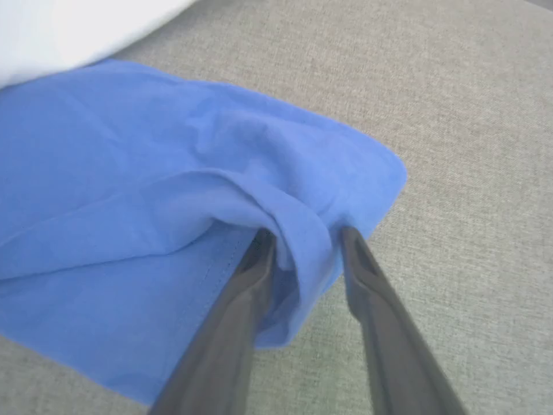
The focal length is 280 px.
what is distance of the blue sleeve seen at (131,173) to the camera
5.1 in.
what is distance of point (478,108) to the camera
6.1 in.
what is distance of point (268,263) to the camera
3.6 in.
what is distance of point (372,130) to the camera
5.7 in.
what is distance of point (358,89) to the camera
6.0 in.
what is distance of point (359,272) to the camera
3.3 in.
